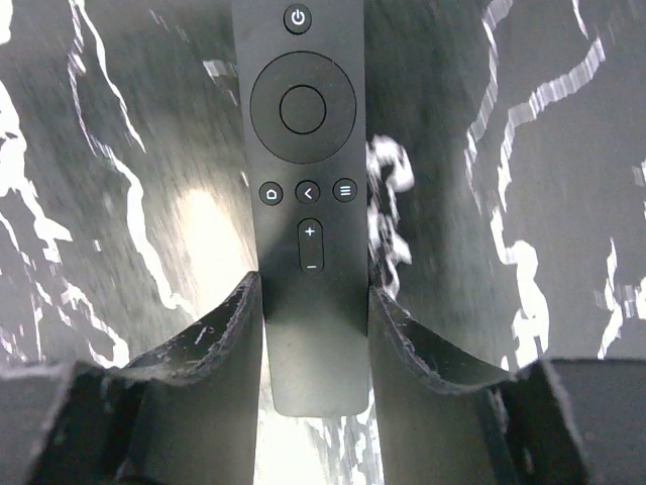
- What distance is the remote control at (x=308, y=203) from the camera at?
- The remote control at (x=308, y=203) sits about 0.127 m away.
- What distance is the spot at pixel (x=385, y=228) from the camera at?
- The spot at pixel (x=385, y=228) sits about 0.146 m away.
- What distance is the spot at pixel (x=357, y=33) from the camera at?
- The spot at pixel (x=357, y=33) sits about 0.110 m away.
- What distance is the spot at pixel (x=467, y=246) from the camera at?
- The spot at pixel (x=467, y=246) sits about 0.147 m away.
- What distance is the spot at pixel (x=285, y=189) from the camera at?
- The spot at pixel (x=285, y=189) sits about 0.125 m away.
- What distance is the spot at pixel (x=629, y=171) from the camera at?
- The spot at pixel (x=629, y=171) sits about 0.134 m away.
